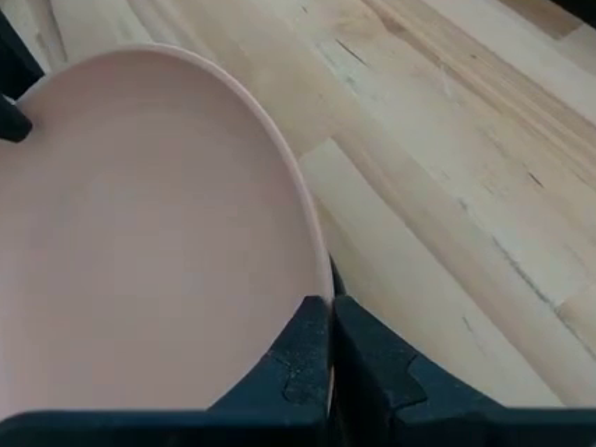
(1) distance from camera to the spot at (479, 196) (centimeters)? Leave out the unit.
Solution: 19.8
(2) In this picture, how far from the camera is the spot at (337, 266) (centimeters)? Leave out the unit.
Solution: 20.0
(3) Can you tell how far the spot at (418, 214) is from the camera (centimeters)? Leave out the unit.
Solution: 20.1
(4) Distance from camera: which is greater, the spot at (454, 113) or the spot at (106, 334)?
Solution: spot at (454, 113)
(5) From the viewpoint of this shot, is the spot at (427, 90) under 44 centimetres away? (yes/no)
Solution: yes
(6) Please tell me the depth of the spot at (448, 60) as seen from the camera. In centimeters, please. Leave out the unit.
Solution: 23.3
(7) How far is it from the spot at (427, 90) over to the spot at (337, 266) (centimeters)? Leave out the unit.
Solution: 10.2
